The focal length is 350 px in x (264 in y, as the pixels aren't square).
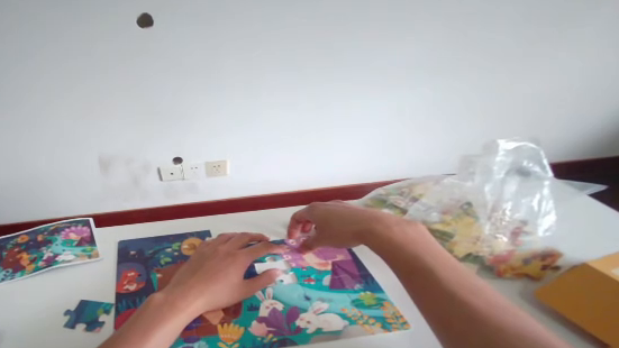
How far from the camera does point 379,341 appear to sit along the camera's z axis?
34.6 cm

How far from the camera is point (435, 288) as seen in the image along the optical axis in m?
0.31

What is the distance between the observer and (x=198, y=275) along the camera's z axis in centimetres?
33.8

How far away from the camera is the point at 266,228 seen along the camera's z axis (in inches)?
19.83

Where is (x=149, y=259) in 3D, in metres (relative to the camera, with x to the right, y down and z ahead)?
(-0.206, 0.144, 0.407)

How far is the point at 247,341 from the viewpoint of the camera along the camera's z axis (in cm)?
31.8

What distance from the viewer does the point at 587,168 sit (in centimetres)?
191.0

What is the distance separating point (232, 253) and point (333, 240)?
0.11 meters

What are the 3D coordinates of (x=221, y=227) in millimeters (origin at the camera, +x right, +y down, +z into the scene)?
(-128, 103, 499)

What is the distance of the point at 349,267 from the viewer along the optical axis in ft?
1.45

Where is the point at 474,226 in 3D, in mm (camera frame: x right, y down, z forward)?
(179, 84, 456)

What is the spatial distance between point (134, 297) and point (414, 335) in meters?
0.31

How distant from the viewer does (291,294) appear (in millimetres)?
385

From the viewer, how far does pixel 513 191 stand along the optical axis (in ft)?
1.70

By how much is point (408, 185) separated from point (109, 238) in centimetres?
45.4

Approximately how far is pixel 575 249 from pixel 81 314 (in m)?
0.58
